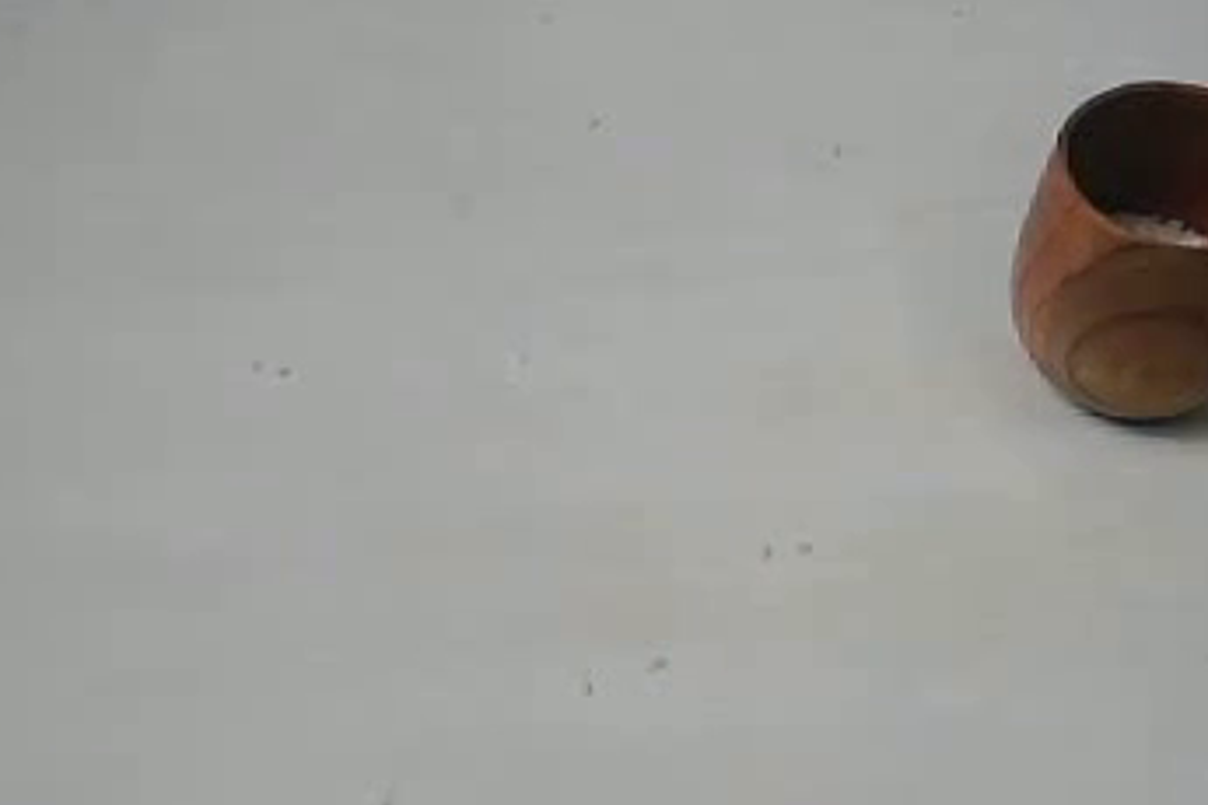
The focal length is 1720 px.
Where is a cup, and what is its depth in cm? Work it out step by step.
Pixel: (1157, 288)
Endpoints: (1113, 414), (1195, 84)
Size in the image = √((1195 - 1113)² + (414 - 84)²) = 340 px
Real size ≈ 9.4 cm
Depth = focal length · real size / size in the image = 1720 · 9.4 / 340 = 47.6 cm
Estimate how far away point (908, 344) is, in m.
0.517
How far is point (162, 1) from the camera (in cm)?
58.4
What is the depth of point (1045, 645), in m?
0.458
